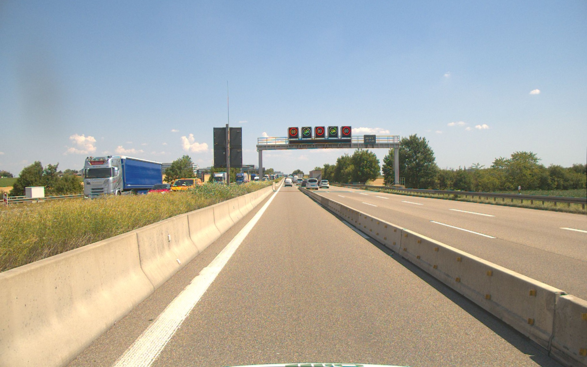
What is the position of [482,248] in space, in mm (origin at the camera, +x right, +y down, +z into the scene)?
(4329, 1522, 11622)

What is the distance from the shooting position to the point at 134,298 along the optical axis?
232 inches

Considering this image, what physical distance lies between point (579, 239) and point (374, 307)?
396 inches

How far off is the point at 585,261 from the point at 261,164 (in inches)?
2488

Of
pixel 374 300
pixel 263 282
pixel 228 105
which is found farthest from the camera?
pixel 228 105

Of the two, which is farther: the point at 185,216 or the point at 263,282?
the point at 185,216

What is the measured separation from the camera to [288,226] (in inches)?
670

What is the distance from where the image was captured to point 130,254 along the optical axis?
20.9 ft

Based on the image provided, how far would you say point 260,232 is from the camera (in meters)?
15.0

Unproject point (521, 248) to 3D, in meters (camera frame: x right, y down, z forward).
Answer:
(5.32, 1.54, 11.78)

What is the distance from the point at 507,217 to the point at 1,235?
2105cm

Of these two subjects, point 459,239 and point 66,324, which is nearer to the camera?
point 66,324

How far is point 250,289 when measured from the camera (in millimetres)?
7133

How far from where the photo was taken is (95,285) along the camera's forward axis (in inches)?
205

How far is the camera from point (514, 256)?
10435mm

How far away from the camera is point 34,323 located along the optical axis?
3873 mm

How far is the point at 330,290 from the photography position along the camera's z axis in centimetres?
697

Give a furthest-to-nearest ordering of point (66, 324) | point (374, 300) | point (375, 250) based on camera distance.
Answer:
point (375, 250) → point (374, 300) → point (66, 324)

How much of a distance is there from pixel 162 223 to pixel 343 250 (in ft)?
14.7

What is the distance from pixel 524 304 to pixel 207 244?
25.2 feet

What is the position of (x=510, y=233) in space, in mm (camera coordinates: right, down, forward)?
(6526, 1543, 15173)

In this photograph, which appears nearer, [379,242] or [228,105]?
[379,242]

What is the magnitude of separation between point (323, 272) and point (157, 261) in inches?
108
